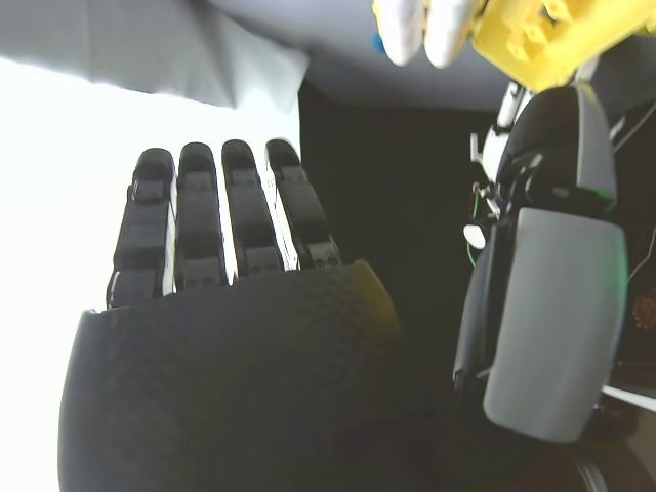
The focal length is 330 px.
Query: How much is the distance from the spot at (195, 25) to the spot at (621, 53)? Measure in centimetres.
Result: 54.7 cm
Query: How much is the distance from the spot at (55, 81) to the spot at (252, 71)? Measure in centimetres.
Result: 26.0 cm
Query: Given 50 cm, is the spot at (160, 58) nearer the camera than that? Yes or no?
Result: yes
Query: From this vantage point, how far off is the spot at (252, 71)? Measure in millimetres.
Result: 466 mm
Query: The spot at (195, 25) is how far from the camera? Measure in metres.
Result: 0.382 m
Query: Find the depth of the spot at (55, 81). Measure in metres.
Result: 0.276 m
